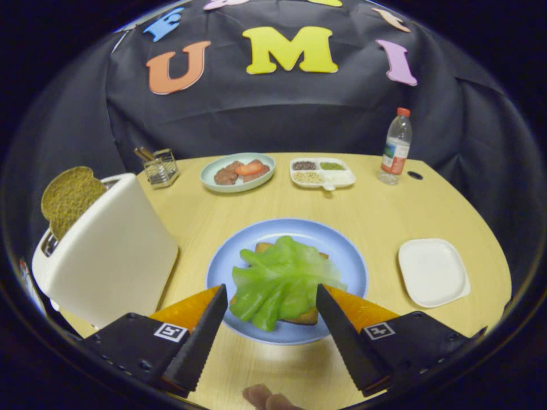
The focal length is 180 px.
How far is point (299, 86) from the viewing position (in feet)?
1.773

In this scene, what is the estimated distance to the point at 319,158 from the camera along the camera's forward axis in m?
0.513

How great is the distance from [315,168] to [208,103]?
0.524 meters

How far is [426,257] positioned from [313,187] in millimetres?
288

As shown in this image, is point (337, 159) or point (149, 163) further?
point (337, 159)

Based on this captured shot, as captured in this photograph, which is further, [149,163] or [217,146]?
[217,146]

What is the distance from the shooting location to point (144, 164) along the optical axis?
1.296 feet

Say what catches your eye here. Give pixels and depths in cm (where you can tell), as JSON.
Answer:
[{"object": "white tray", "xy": [435, 271]}, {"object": "bread", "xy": [303, 319], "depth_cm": 14.4}, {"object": "white toaster", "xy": [107, 257]}, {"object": "blue plate", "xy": [345, 259], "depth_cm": 21.7}]

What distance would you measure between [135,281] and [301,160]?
50.8 cm

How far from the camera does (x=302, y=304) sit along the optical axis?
0.150 metres

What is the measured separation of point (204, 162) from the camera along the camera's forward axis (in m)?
0.615

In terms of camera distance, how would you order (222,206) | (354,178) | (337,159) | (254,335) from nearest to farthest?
(254,335) → (222,206) → (354,178) → (337,159)

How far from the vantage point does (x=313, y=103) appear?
0.577 metres

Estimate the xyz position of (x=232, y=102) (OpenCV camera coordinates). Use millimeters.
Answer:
(-161, -453, 589)

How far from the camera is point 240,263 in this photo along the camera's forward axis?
0.765 ft

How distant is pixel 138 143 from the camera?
0.661 metres

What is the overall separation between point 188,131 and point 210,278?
70.8 centimetres

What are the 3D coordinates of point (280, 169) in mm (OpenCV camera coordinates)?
(18, -114, 505)
